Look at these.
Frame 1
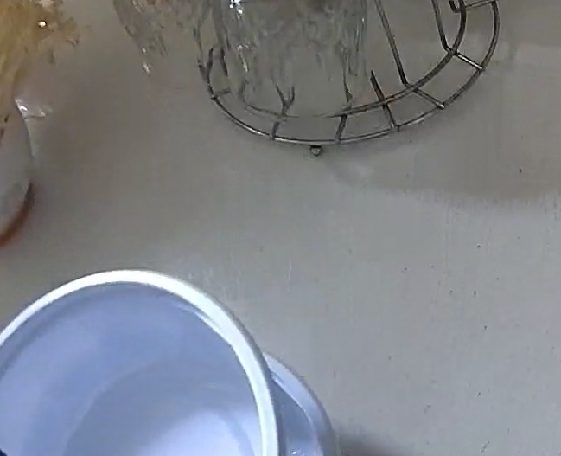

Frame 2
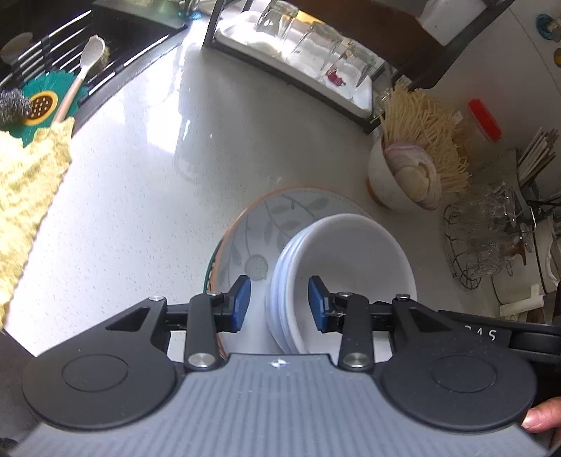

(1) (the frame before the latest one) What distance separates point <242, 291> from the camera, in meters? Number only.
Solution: 0.294
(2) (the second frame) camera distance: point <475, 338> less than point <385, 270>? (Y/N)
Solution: Y
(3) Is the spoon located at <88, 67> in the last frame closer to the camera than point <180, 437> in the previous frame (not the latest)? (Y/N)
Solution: N
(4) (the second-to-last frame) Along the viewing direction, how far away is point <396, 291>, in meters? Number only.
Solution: 0.270
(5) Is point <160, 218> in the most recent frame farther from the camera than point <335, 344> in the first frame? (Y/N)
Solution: N
